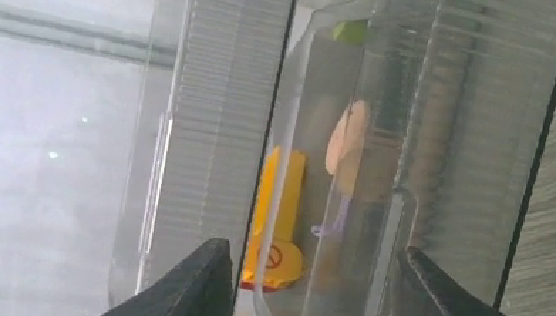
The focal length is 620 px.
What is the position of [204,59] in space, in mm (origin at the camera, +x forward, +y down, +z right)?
(297, -46, -34)

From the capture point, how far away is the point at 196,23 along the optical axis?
0.964 feet

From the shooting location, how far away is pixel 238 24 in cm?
29.9

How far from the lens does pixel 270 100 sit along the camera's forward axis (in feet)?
1.011

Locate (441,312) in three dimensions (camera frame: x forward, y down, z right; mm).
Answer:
(95, 24, 26)

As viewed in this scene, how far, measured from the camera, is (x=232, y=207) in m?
0.307

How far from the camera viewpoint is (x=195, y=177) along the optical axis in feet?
0.989

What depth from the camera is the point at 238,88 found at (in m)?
0.302

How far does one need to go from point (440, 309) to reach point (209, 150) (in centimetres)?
21.6

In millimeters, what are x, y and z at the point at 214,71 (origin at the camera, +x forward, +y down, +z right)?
(299, -41, -30)

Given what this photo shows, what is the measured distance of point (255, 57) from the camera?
303 millimetres

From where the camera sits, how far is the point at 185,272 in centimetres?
12.1

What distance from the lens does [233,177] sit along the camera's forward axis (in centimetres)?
30.6
